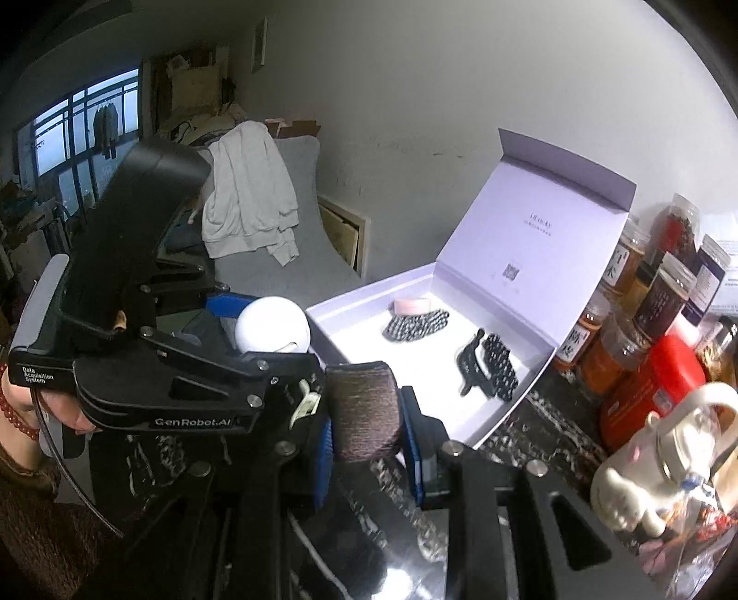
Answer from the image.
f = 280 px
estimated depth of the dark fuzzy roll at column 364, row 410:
4.1 in
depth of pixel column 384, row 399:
4.2 in
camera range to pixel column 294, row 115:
42.3 in
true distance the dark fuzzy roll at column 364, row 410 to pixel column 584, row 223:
15.0 in
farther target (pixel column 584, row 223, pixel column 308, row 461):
pixel column 584, row 223
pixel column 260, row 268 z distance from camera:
33.3 in
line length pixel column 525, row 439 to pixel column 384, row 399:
10.1 in
